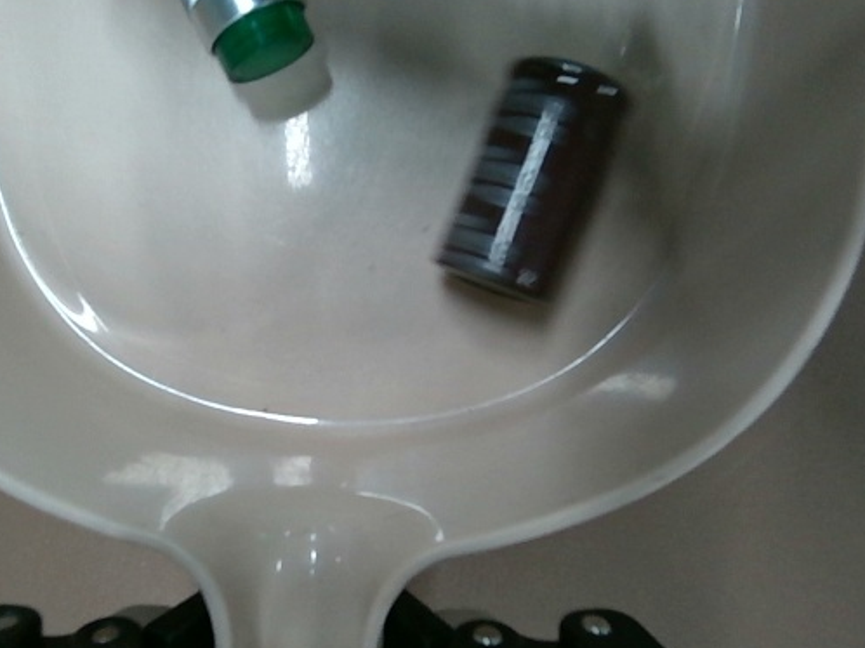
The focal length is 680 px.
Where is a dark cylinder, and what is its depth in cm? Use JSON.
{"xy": [560, 113], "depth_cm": 18.4}
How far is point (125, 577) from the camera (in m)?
0.204
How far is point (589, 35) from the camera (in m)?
0.199
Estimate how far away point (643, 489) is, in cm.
14.4
